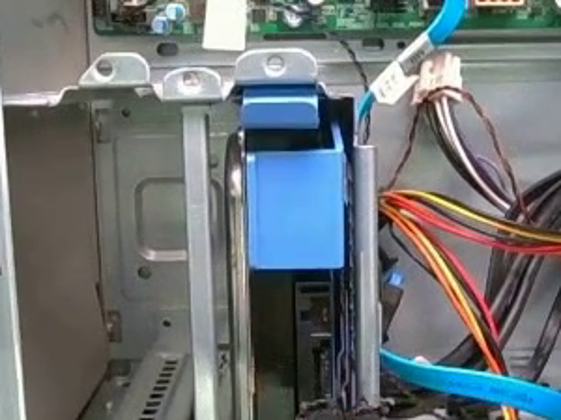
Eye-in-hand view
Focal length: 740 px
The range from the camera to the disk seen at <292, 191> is 16 centimeters.
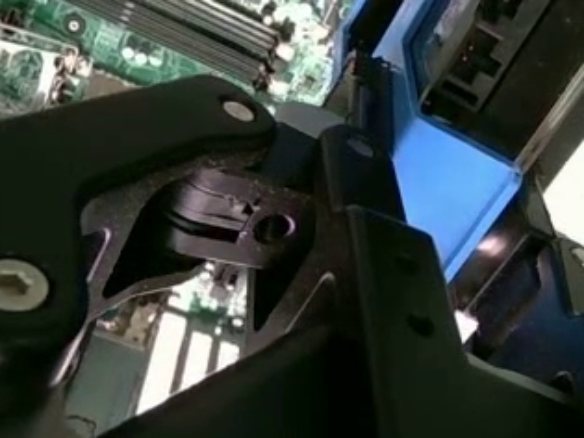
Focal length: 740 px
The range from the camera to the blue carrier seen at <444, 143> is 13 centimeters.
